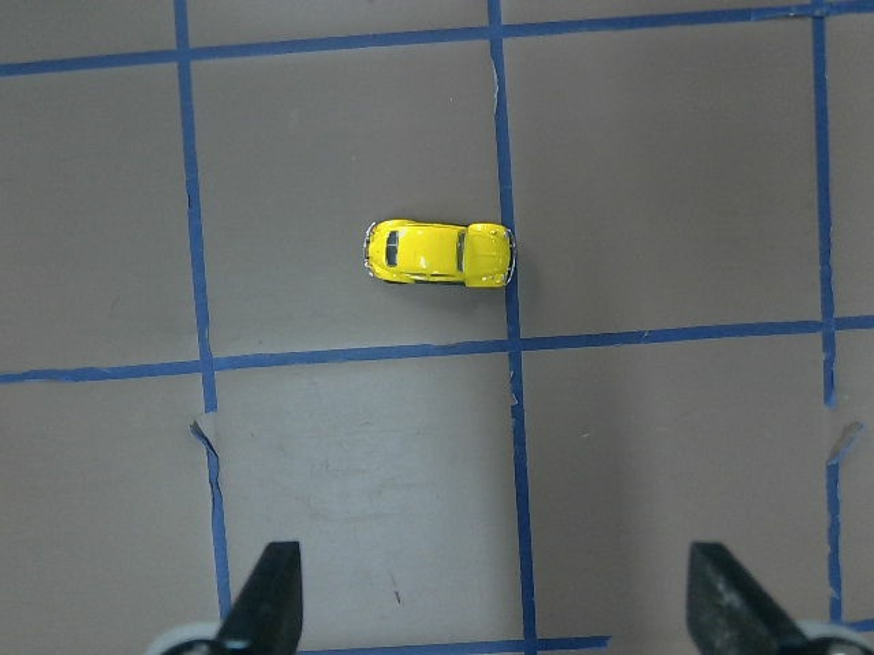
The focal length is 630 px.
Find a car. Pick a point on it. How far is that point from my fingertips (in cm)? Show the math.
Where the fingertips would meet: at (489, 556), depth: about 16.0 cm
Car: at (407, 251), depth: about 45.4 cm
Forward = object depth - fingertip depth = 45.4 - 16.0 = 29.4 cm
Right of the fingertips: about -3.7 cm
Down from the fingertips: about -11.2 cm
Straight-line distance = sqrt(forward^2 + right^2 + down^2) = sqrt(29.4^2 + (-3.7)^2 + (-11.2)^2) = 31.7 cm
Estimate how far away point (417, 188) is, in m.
0.485
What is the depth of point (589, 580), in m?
0.498
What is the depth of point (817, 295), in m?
0.484
